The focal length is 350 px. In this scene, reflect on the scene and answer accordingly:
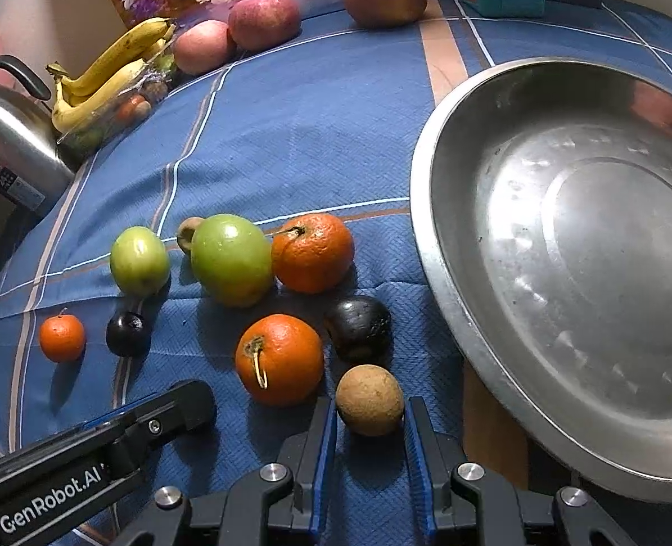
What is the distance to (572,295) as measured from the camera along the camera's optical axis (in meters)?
0.12

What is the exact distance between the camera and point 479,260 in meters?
0.14

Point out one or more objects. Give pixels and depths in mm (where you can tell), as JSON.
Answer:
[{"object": "steel kettle", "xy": [2, 140]}, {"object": "steel plate", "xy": [480, 326], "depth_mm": 101}, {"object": "small orange", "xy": [63, 338]}, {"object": "dark plum", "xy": [358, 327], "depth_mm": 126}, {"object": "small brown round fruit", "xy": [369, 399], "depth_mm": 107}, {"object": "stem", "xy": [260, 370], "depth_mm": 118}]

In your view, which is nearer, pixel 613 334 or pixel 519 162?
pixel 613 334

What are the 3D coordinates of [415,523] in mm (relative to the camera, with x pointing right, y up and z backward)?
(28, -93, -102)

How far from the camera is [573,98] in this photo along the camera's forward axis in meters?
0.15

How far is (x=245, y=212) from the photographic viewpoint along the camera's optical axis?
0.20 metres

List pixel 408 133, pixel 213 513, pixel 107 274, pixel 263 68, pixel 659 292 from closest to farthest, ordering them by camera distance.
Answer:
pixel 213 513 < pixel 659 292 < pixel 408 133 < pixel 107 274 < pixel 263 68

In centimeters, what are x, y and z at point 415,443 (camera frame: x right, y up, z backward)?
(2.1, -4.6, -8.4)

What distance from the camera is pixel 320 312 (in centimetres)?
15.2

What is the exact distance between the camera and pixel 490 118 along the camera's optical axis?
0.15 metres

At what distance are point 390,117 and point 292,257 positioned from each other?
11.2 cm

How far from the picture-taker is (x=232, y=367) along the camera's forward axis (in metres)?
0.15

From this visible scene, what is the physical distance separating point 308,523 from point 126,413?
77mm

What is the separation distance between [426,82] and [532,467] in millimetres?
221

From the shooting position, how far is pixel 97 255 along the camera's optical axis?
0.791 ft

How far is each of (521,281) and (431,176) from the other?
0.189 ft

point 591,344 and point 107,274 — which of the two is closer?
point 591,344
